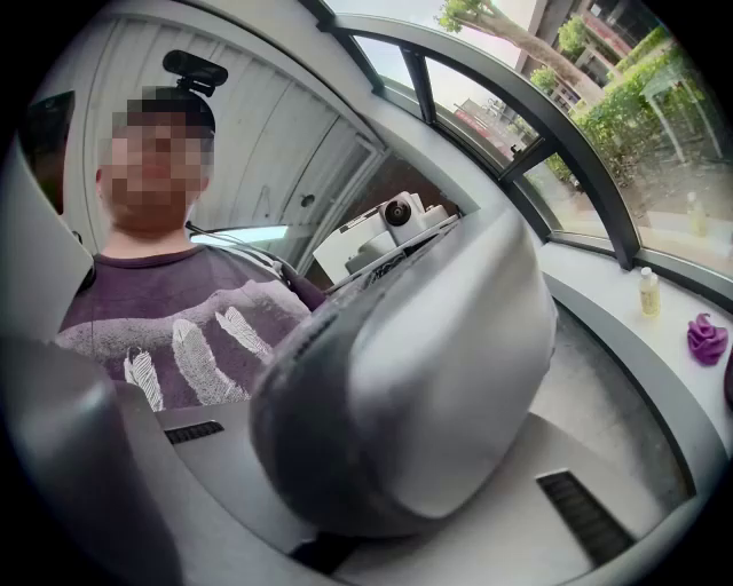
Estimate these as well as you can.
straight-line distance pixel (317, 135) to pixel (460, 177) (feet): 4.6
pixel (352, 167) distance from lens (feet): 5.9
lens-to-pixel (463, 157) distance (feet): 3.3
